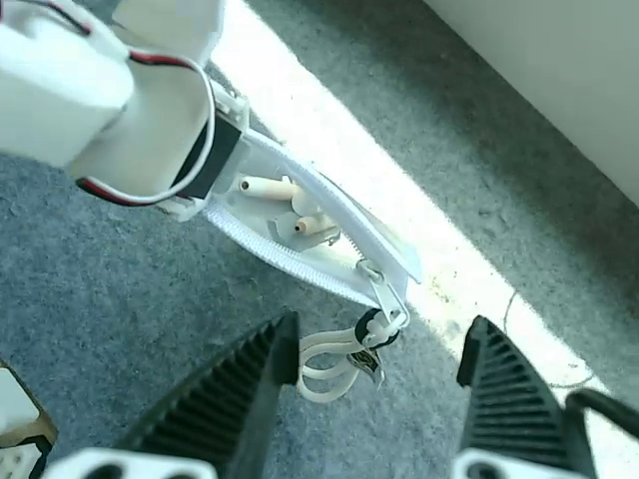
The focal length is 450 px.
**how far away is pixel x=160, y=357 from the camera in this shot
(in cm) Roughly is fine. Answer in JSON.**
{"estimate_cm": 32}

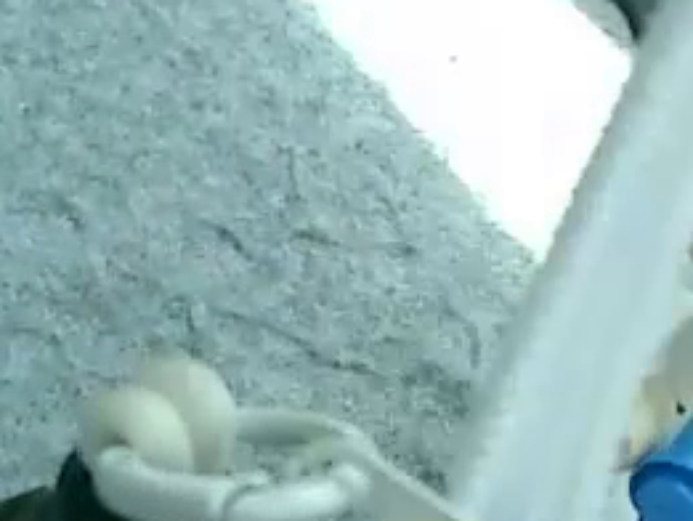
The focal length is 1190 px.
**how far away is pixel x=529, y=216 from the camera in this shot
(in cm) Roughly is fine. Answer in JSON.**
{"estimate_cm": 31}

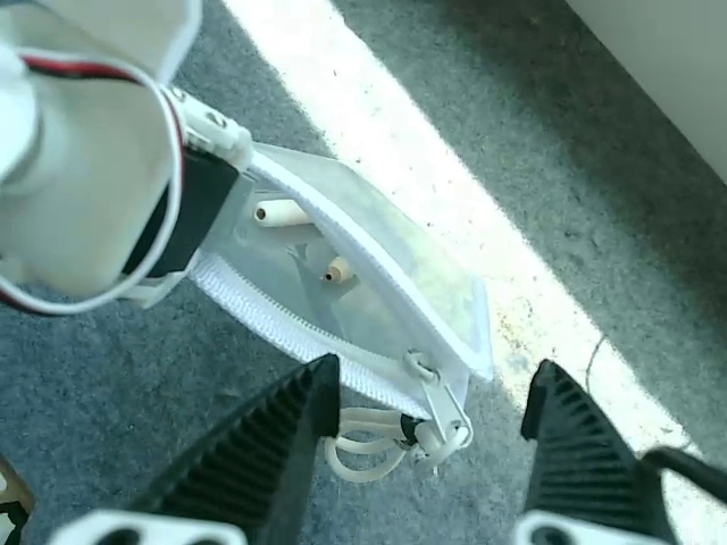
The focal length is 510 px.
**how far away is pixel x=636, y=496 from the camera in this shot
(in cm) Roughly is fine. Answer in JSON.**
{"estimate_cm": 8}

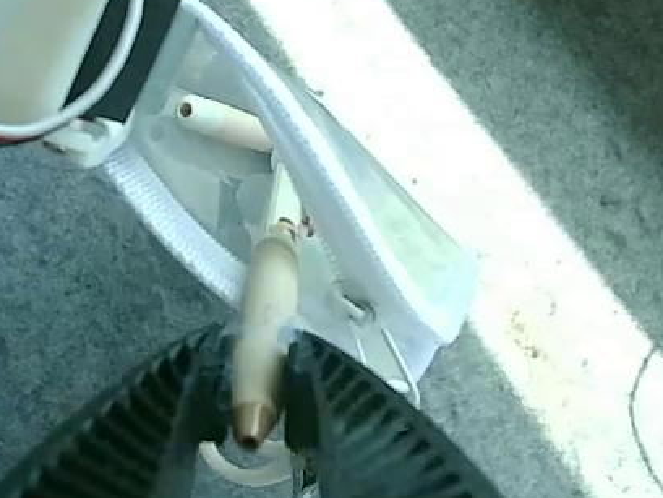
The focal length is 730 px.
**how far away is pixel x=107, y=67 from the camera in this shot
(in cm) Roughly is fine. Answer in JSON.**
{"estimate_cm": 12}

